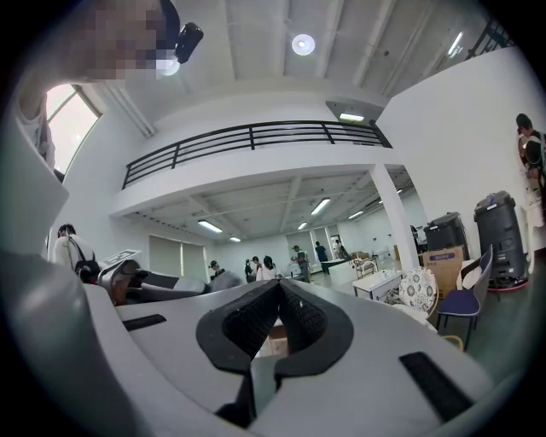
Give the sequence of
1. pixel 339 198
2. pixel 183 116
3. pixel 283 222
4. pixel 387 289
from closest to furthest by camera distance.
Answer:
pixel 387 289
pixel 183 116
pixel 339 198
pixel 283 222

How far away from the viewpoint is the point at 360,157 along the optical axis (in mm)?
1887

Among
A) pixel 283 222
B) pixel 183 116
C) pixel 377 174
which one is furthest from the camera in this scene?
pixel 283 222

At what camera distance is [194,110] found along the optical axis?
2.364m

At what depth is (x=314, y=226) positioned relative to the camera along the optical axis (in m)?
6.289

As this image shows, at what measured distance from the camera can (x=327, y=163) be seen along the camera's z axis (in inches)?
70.46

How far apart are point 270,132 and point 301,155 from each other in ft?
2.938

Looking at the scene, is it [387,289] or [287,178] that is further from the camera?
[287,178]

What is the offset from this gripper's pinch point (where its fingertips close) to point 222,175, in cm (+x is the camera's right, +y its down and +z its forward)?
(-76.1, -63.5, 153.9)

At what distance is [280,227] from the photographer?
5470 millimetres

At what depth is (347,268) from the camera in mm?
4165

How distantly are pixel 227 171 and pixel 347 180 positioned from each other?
2.719m

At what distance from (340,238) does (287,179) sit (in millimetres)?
5254

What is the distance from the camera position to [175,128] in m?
2.250

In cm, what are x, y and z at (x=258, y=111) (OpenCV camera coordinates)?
(-47.0, -248.1, 249.3)

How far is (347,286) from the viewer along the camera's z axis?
3.660m

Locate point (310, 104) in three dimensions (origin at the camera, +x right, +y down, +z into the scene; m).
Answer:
(0.844, -3.003, 2.724)

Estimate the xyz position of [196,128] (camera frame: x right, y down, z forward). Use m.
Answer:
(-1.844, -2.021, 2.290)

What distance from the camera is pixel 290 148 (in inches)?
71.98

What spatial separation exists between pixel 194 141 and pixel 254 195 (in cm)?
164.7

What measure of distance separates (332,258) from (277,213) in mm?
4068

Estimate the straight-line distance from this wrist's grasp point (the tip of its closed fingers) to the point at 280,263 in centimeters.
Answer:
610.8

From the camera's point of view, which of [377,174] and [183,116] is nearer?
[377,174]

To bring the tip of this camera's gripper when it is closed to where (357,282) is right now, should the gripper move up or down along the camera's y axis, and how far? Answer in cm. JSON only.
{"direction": "down", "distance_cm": 98.3}

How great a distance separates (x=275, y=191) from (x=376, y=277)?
8.075 ft

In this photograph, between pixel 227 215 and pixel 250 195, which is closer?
pixel 250 195

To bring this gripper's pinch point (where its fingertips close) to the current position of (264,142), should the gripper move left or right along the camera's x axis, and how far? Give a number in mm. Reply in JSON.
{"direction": "left", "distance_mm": 236}
